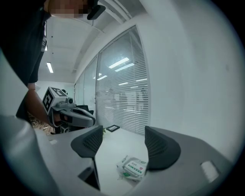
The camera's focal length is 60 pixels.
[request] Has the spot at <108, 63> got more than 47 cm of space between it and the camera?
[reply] yes
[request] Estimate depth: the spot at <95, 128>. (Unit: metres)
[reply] Roughly 0.075 m.
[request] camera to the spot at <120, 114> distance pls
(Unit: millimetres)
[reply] Somewhere near 826 mm.
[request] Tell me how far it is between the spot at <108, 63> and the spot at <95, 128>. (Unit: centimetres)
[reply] Roughly 121.2 cm in a straight line.
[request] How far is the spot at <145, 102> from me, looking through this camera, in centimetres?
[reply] The depth is 60.5 cm.
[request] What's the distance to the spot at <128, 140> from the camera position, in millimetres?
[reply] 509 mm.
